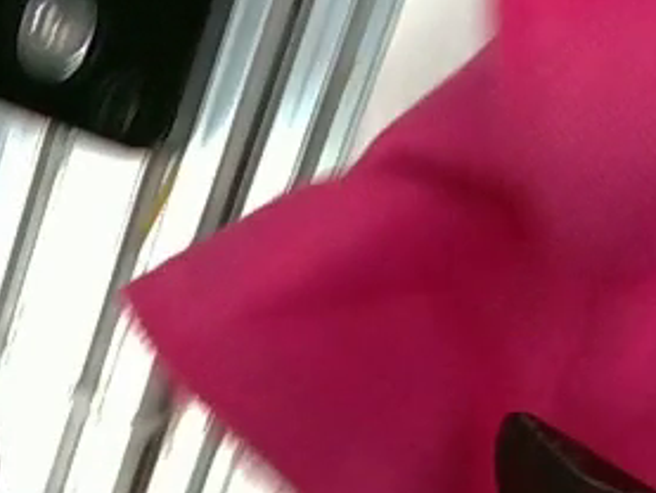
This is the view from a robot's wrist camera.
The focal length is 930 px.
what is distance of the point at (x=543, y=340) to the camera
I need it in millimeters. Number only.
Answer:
162
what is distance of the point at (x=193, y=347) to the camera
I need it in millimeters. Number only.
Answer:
143
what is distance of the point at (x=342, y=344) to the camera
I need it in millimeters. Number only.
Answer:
149
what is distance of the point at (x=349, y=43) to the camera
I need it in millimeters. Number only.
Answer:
206
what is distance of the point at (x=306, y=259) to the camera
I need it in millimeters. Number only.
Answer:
148
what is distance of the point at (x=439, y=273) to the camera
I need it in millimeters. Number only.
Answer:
156
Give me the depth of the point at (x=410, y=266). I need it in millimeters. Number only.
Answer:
154
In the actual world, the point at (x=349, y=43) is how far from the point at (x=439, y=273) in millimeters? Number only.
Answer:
71
